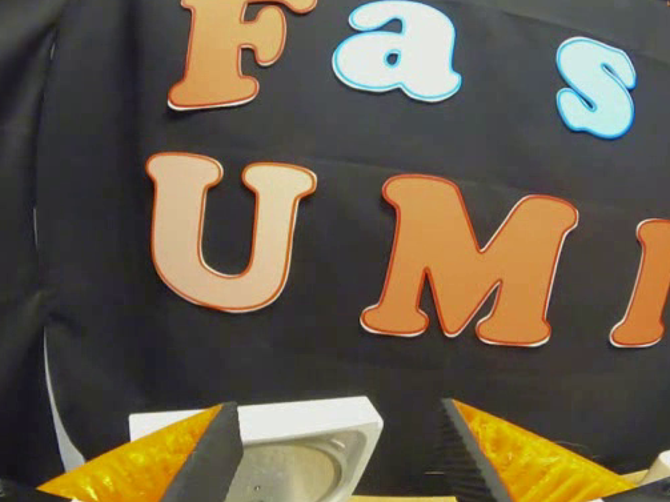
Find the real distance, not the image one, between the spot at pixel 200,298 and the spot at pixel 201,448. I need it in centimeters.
61.3cm.
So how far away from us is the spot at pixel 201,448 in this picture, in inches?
4.5in.
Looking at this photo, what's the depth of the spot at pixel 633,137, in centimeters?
62.7cm.
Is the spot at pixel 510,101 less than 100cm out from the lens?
Yes.
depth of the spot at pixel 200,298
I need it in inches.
27.4in.
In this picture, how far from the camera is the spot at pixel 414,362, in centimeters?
69.1cm.
